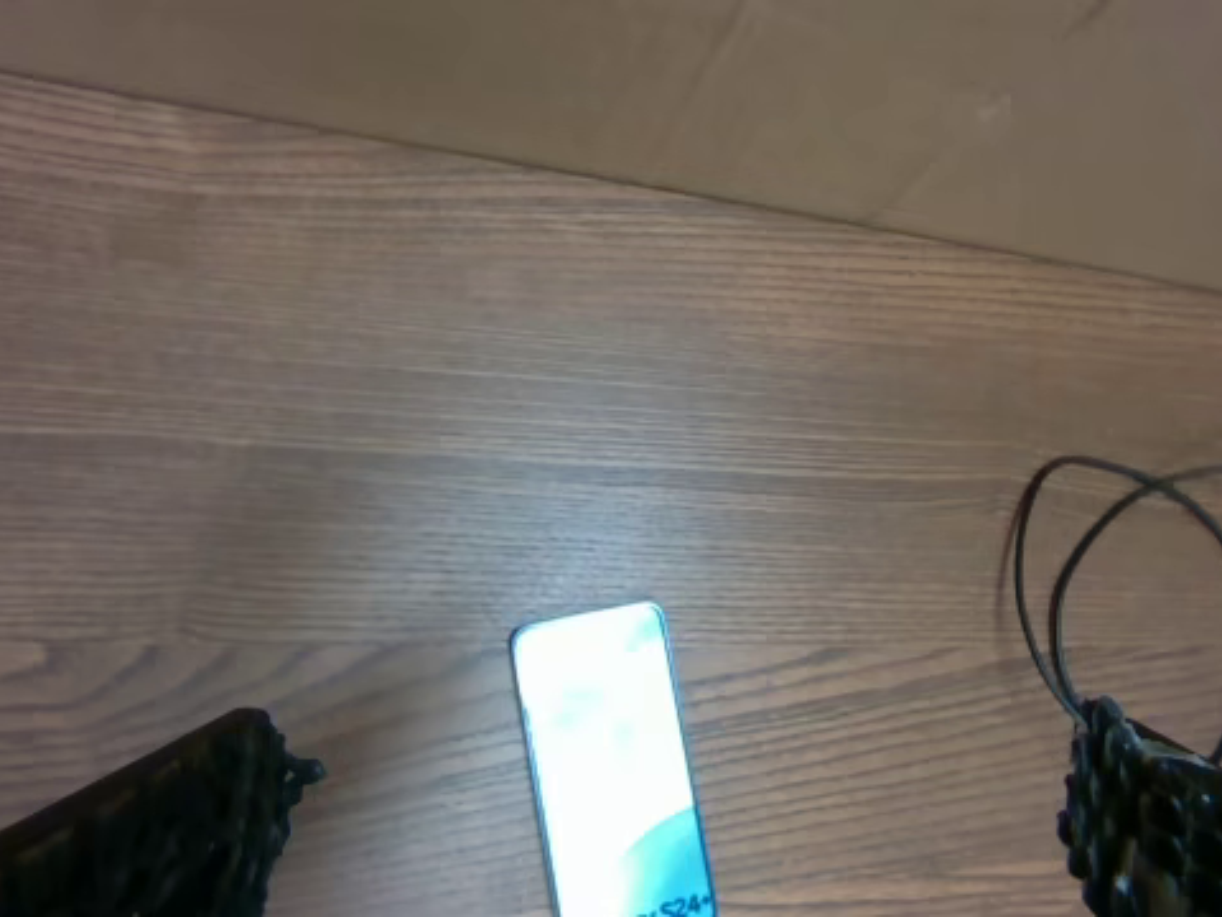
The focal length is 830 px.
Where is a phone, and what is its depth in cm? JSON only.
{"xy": [625, 844], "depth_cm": 38.9}
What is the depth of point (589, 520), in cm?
42.3
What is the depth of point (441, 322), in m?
0.418
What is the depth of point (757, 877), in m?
0.415
